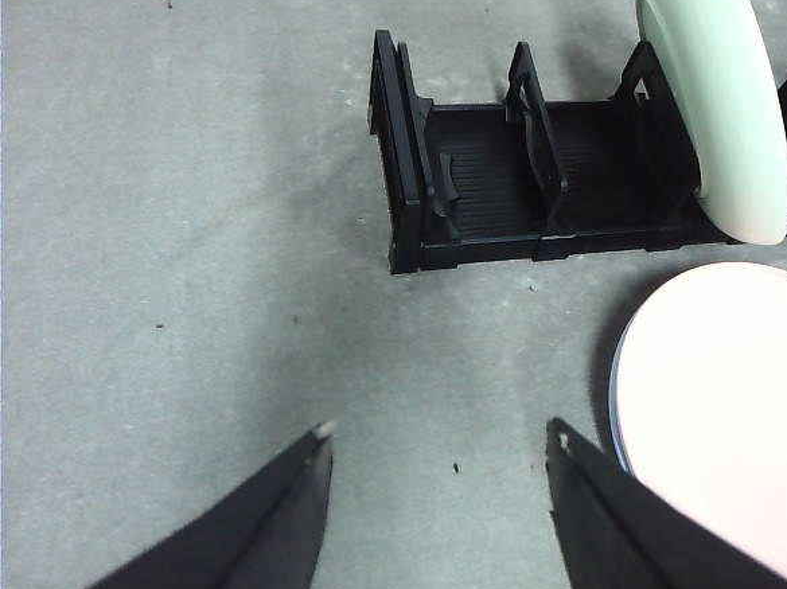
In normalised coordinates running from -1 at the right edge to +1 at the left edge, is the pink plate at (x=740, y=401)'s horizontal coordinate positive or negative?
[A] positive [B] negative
B
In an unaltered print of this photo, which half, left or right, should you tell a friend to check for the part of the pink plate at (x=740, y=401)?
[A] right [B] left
A
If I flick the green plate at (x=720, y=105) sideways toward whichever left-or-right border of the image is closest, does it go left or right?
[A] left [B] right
B
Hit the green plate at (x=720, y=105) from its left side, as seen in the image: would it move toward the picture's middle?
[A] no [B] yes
A
